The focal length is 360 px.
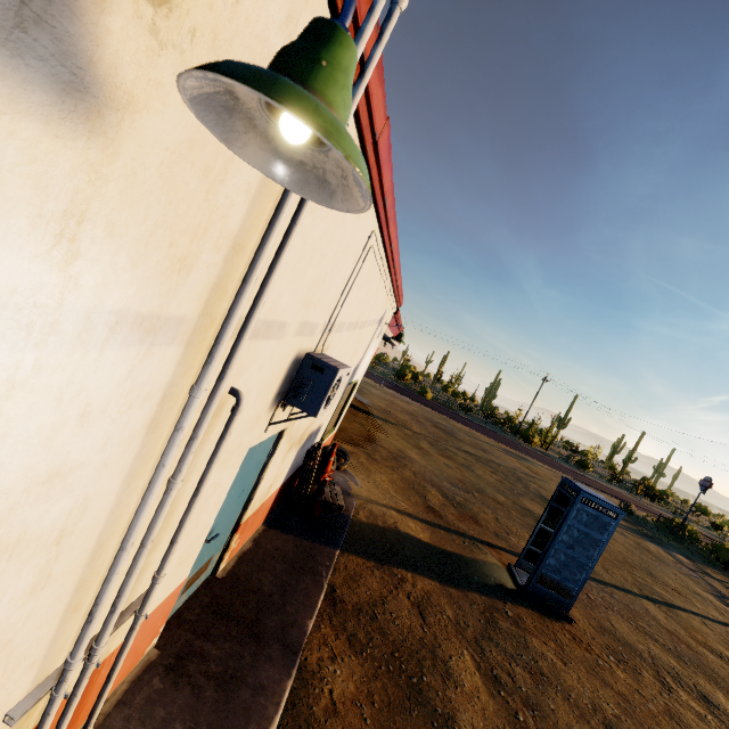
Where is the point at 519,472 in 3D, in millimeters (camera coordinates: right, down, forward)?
(9664, 6691, 22656)

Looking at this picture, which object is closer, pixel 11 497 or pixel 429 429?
pixel 11 497

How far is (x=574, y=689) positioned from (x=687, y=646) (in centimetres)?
665

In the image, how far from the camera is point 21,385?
1.06 meters

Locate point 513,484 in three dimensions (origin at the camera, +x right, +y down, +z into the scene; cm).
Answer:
(765, 619, 1877)

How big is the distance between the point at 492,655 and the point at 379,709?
8.51ft

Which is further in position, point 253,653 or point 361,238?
point 253,653

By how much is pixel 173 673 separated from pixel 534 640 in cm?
626

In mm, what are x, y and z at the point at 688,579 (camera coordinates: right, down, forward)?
(14531, 9627, 16344)

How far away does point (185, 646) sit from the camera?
371 centimetres

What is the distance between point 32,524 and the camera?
1.35 meters

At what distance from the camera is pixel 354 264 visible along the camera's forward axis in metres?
3.92

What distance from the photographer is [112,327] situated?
4.17ft

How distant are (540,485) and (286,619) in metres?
20.4

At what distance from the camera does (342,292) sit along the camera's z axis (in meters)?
3.95

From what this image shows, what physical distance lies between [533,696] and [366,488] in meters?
5.35

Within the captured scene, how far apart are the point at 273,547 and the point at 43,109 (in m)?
6.11

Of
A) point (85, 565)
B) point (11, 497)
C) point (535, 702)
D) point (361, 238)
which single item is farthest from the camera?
point (535, 702)

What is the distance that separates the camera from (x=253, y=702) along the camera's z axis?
3.51 meters

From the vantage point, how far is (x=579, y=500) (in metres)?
7.91

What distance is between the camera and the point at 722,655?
999cm

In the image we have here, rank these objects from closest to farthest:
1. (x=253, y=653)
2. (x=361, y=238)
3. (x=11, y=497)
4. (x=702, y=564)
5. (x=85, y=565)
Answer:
(x=11, y=497) < (x=85, y=565) < (x=361, y=238) < (x=253, y=653) < (x=702, y=564)

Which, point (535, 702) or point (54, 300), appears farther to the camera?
point (535, 702)
